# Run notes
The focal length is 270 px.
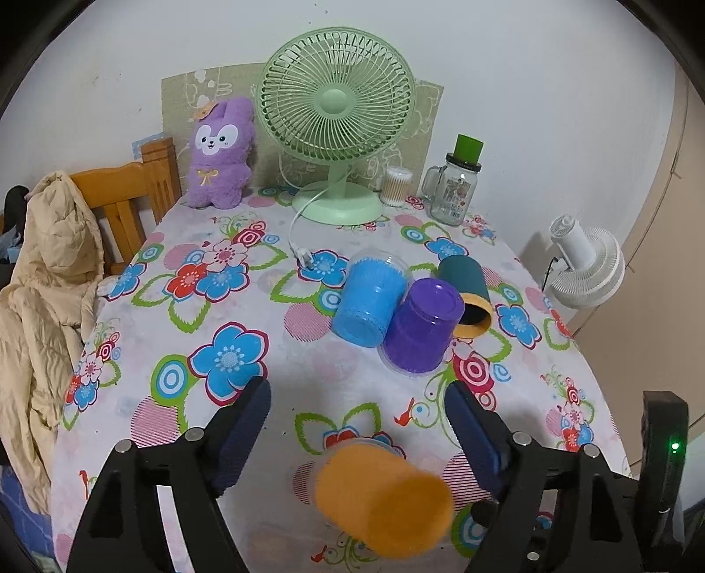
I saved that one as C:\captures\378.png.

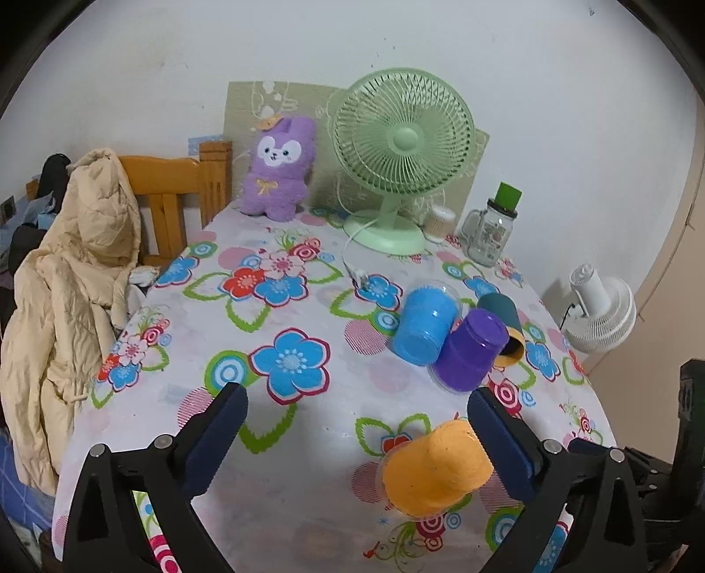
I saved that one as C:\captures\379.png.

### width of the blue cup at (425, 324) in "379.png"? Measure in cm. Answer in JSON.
{"answer_cm": 5.7}

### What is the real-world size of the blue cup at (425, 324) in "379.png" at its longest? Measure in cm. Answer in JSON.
{"answer_cm": 9.1}

